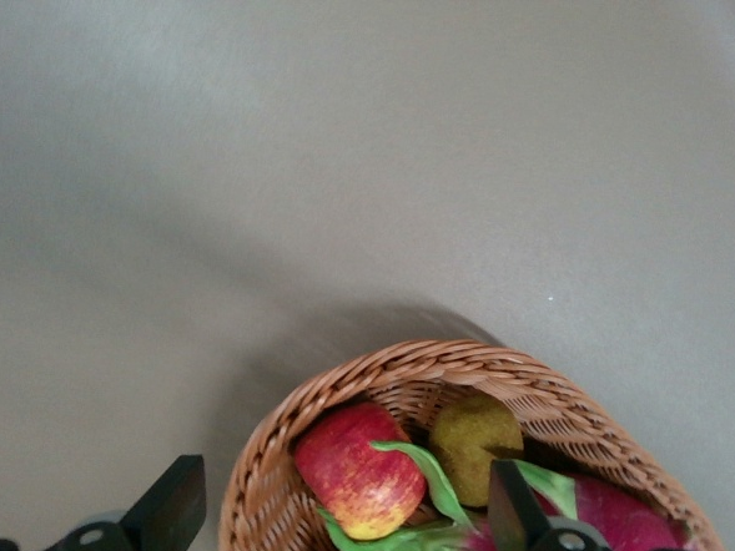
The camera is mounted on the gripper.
Going sideways, which direction moves the gripper away from the basket seen at (268,450): right or left?
=> right
Which lateral direction decreases the gripper's distance from the dragon fruit seen at (619,516)?
=> right
Which way in the image should the gripper move, vertically, to back off from the dragon fruit seen at (619,516)? Reply with up or down.
=> up
If the apple stays put, which way does the dragon fruit seen at (619,516) go to reach it, right or left?
=> left
